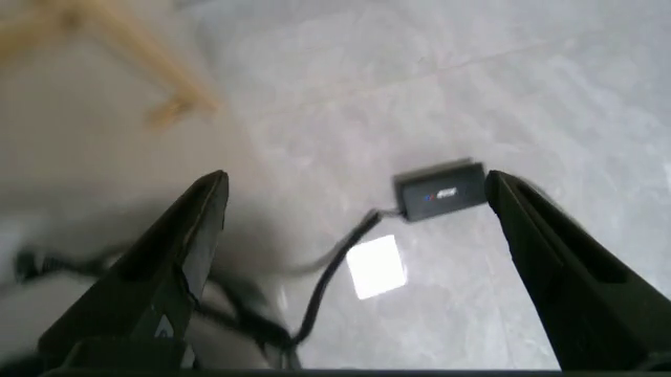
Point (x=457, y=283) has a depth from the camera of 81.2 centimeters.
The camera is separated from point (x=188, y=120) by 76.4 centimeters.
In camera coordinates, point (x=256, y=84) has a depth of 77.8 centimeters.
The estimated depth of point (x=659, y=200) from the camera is 84.0 centimeters.
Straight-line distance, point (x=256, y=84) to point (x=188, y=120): 17.3 centimeters.
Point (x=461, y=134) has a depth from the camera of 81.4 centimeters.
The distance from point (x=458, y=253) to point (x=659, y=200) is 52.7 centimeters.
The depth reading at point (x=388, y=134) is 80.1 centimeters.
